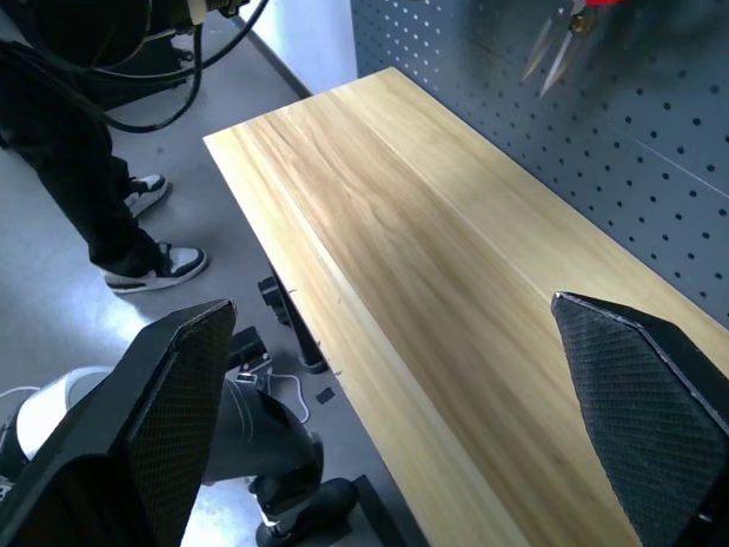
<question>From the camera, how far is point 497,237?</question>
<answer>46 cm.</answer>
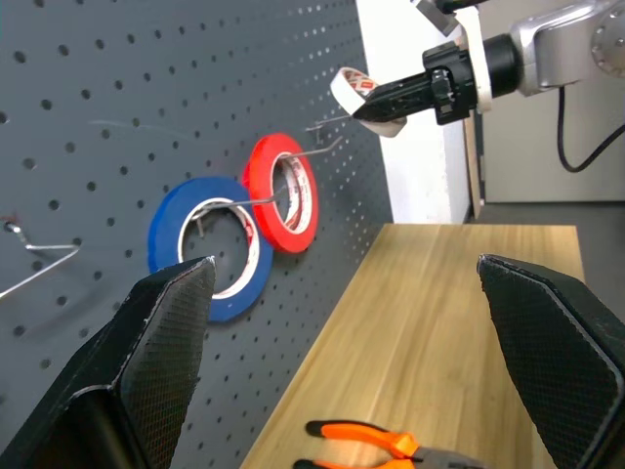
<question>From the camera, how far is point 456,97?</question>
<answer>33 cm.</answer>
